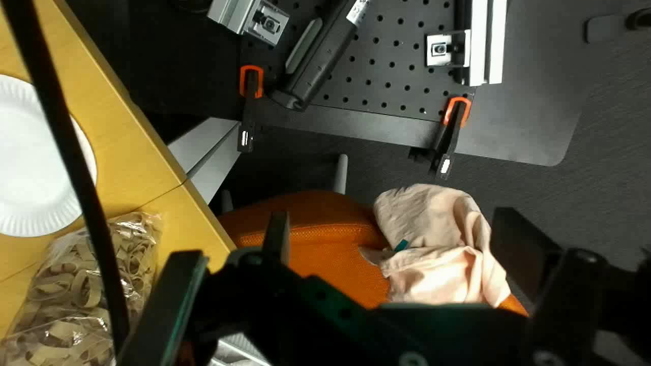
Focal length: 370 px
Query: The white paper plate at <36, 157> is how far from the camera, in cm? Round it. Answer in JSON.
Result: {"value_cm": 51}
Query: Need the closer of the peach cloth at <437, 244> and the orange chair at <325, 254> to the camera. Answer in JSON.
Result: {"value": "peach cloth"}
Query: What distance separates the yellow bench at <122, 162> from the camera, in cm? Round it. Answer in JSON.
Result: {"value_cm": 51}
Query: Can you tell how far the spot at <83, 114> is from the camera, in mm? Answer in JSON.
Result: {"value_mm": 488}
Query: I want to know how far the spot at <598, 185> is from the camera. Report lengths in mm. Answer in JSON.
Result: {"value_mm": 1293}
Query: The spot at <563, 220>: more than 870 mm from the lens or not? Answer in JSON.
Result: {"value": true}
